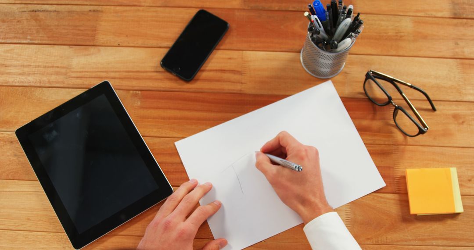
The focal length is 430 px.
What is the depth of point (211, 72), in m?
0.76
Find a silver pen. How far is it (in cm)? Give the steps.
Location: (285, 162)
Edge pixels: (265, 154), (302, 170)
Apparent size = sqrt((302 - 265)**2 + (170 - 154)**2) = 40 px
Actual size ~ 6.3 cm
Depth = focal length * actual size / apparent size = 430 * 6.3 / 40 = 67.7 cm
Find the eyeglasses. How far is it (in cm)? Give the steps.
Location: (387, 99)
Edge pixels: (367, 73), (425, 131)
Apparent size = sqrt((425 - 367)**2 + (131 - 73)**2) = 82 px
Actual size ~ 14.2 cm
Depth = focal length * actual size / apparent size = 430 * 14.2 / 82 = 74.5 cm
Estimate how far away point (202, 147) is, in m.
0.73
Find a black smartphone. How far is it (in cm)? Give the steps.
Location: (194, 45)
Edge pixels: (172, 73), (217, 17)
Apparent size = sqrt((217 - 172)**2 + (73 - 17)**2) = 72 px
Actual size ~ 12.9 cm
Depth = focal length * actual size / apparent size = 430 * 12.9 / 72 = 77.0 cm
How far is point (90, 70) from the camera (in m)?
0.77
